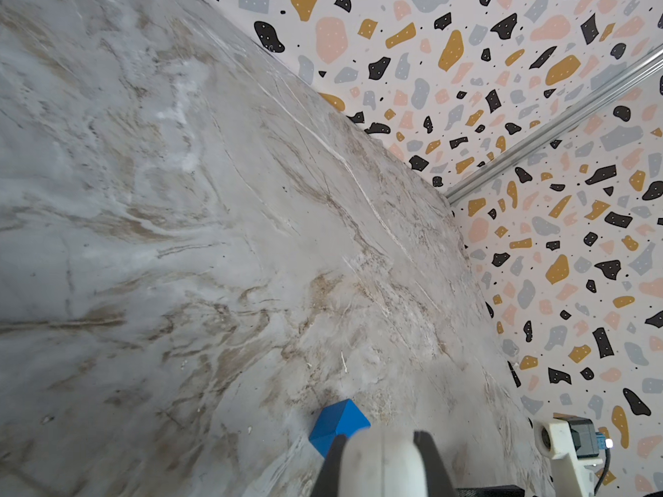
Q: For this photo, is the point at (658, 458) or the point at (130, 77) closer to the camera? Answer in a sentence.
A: In the depth comparison of the point at (658, 458) and the point at (130, 77), the closer one is the point at (130, 77).
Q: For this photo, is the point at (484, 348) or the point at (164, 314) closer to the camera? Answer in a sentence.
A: In the depth comparison of the point at (484, 348) and the point at (164, 314), the closer one is the point at (164, 314).
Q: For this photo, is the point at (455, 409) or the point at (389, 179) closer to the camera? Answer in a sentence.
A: In the depth comparison of the point at (455, 409) and the point at (389, 179), the closer one is the point at (455, 409).
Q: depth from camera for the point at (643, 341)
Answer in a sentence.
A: Along the camera's viewing axis, the point at (643, 341) is 54.3 centimeters out.
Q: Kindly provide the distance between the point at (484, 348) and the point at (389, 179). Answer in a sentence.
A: The real-world distance between the point at (484, 348) and the point at (389, 179) is approximately 33.9 centimeters.
